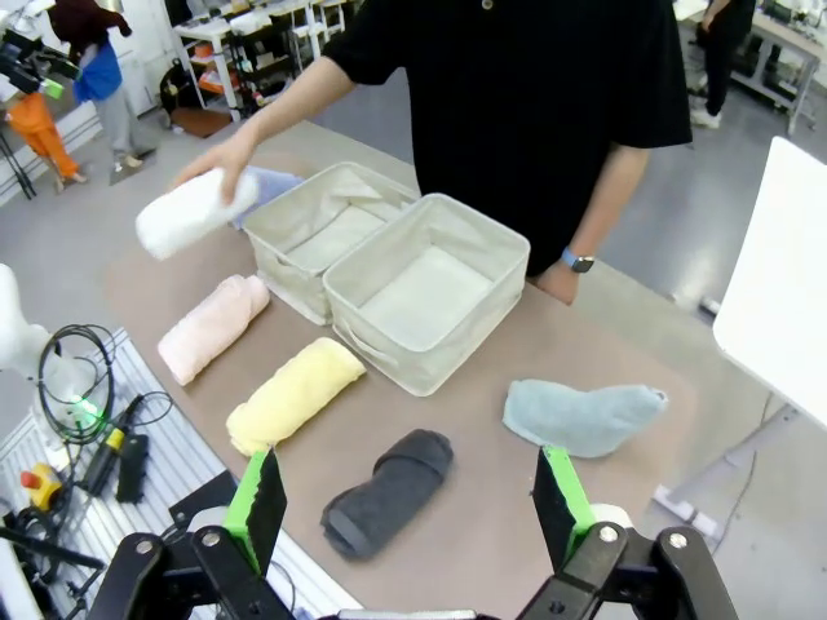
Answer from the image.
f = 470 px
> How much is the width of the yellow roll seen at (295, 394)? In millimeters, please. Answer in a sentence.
The estimated width of the yellow roll seen at (295, 394) is 87 mm.
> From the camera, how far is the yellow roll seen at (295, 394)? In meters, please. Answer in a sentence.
From the lens, the yellow roll seen at (295, 394) is about 0.665 m away.
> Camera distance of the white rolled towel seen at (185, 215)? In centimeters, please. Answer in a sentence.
From the lens, the white rolled towel seen at (185, 215) is about 63.8 cm away.
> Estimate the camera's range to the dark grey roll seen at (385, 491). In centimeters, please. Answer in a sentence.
The distance between the lens and the dark grey roll seen at (385, 491) is 56.9 cm.
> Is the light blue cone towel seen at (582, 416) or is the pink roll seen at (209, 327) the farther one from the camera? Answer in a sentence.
Between the light blue cone towel seen at (582, 416) and the pink roll seen at (209, 327), the greater distance from the camera belongs to the pink roll.
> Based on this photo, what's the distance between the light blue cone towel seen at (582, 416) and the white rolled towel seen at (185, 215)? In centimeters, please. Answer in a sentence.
From the light blue cone towel seen at (582, 416) to the white rolled towel seen at (185, 215) it is 63.4 cm.
